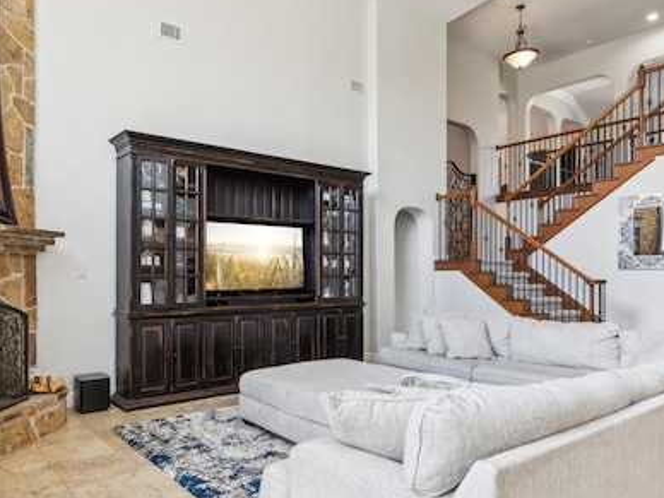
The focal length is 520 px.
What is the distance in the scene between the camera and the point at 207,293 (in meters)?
5.29

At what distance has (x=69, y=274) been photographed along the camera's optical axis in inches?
178

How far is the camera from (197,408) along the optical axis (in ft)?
14.8

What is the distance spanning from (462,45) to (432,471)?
986 cm

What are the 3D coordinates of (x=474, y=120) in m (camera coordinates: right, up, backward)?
(2.62, 2.39, -10.15)

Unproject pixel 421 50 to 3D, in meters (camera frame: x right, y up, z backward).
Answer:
(1.32, 3.00, -8.14)

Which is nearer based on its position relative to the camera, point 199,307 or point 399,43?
point 199,307

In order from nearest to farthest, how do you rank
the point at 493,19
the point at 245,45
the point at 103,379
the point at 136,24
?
the point at 103,379, the point at 136,24, the point at 245,45, the point at 493,19

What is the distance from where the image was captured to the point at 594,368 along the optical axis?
4511 mm

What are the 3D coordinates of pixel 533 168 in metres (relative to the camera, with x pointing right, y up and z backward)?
(4.07, 1.64, -11.27)

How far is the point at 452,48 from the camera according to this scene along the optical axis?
9910 millimetres

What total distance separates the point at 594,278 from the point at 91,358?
6784mm

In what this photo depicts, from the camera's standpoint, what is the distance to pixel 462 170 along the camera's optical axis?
1059 centimetres

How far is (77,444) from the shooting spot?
3453 mm

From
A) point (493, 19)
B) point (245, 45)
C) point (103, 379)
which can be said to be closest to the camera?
point (103, 379)

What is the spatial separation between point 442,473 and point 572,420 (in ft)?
1.76

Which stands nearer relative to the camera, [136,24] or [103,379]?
[103,379]

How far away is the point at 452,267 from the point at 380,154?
2034mm

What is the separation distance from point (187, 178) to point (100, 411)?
89.9 inches

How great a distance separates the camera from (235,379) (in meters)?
5.12

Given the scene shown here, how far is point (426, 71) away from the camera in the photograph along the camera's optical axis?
27.0 feet

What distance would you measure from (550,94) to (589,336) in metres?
10.2

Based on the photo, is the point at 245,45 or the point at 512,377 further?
the point at 245,45
